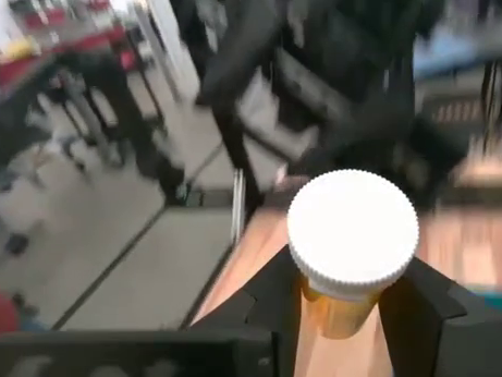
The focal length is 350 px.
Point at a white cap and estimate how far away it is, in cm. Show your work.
Position in the image: (352, 214)
Edge pixels: (319, 176), (385, 287)
Apparent span = √((385 − 319)² + (287 − 176)²) = 129 px
Actual span ≈ 2.6 cm
Distance = focal length × actual span ÷ apparent span = 350 × 2.6 ÷ 129 = 7.1 cm
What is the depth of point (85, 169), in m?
3.896
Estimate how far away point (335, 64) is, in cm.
19.8
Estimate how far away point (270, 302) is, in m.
0.072
